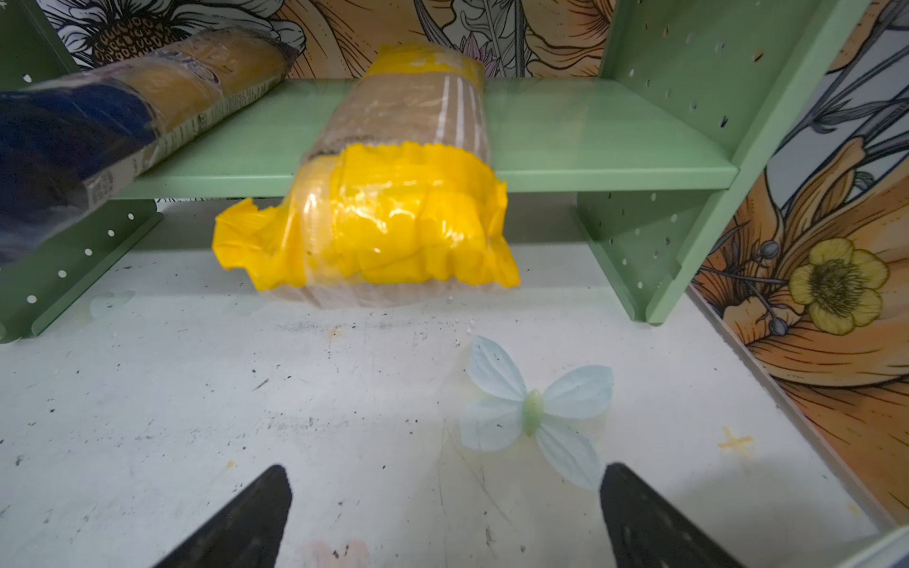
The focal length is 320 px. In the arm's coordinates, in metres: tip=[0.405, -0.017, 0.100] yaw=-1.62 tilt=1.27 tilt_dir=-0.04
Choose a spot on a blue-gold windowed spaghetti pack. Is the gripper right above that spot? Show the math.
Blue-gold windowed spaghetti pack: at (90, 127)
Going straight down, the gripper lands at: (444, 552)
Gap right in the picture ≈ -0.143 m
Gap up in the picture ≈ 0.108 m
Picture right, in the arm's axes = (cos(yaw), sin(yaw)) = (cos(-1.62), sin(-1.62)) = (-0.049, -0.999)
Picture up, in the arm's axes = (-sin(yaw), cos(yaw)) = (0.999, -0.049)
Move = gap right * picture right + gap up * picture up = -0.143 * (-0.049, -0.999) + 0.108 * (0.999, -0.049) = (0.115, 0.138) m
Target = tip + move = (0.405, -0.017) + (0.115, 0.138) = (0.520, 0.121) m
Distance to move = sqrt(0.115^2 + 0.138^2) = 0.180 m
Lined up (within 0.02 m)? 0.180 >= 0.02, so no
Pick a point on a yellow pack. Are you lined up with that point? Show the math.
Yellow pack: at (389, 211)
Going straight down, the gripper lands at: (444, 552)
Gap right in the picture ≈ -0.012 m
Gap up in the picture ≈ 0.035 m
Picture right, in the arm's axes = (cos(yaw), sin(yaw)) = (cos(-1.62), sin(-1.62)) = (-0.049, -0.999)
Picture up, in the arm's axes = (-sin(yaw), cos(yaw)) = (0.999, -0.049)
Move = gap right * picture right + gap up * picture up = -0.012 * (-0.049, -0.999) + 0.035 * (0.999, -0.049) = (0.036, 0.010) m
Target = tip + move = (0.405, -0.017) + (0.036, 0.010) = (0.441, -0.007) m
Distance to move = sqrt(0.036^2 + 0.010^2) = 0.037 m
Lined up (within 0.02 m)? 0.037 >= 0.02, so no
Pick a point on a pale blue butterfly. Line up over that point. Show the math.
Pale blue butterfly: at (516, 411)
Going straight down, the gripper lands at: (444, 552)
Gap right in the picture ≈ 0.048 m
Gap up in the picture ≈ 0.070 m
Picture right, in the arm's axes = (cos(yaw), sin(yaw)) = (cos(-1.62), sin(-1.62)) = (-0.049, -0.999)
Picture up, in the arm's axes = (-sin(yaw), cos(yaw)) = (0.999, -0.049)
Move = gap right * picture right + gap up * picture up = 0.048 * (-0.049, -0.999) + 0.070 * (0.999, -0.049) = (0.068, -0.051) m
Target = tip + move = (0.405, -0.017) + (0.068, -0.051) = (0.473, -0.068) m
Distance to move = sqrt(0.068^2 + (-0.051)^2) = 0.085 m
Lined up already (within 0.02 m)? 0.085 >= 0.02, so no
